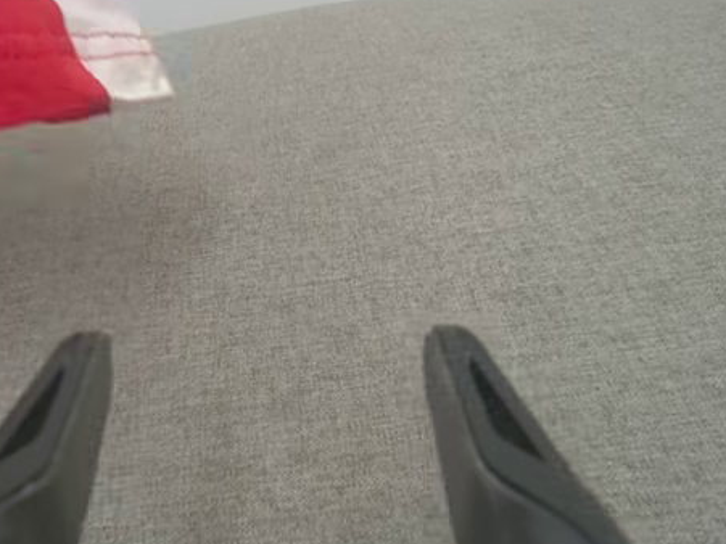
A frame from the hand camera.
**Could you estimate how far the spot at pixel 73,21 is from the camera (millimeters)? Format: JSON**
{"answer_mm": 166}

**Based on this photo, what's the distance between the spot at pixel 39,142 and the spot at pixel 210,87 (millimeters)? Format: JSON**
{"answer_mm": 69}

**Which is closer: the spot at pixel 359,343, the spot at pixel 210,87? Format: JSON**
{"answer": "spot at pixel 359,343"}

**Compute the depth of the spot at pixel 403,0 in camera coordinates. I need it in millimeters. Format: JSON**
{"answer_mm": 363}

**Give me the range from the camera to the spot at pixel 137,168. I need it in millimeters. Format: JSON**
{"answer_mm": 269}

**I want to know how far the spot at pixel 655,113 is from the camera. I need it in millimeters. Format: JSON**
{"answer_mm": 264}

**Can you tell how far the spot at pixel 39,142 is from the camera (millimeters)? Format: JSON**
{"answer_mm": 293}

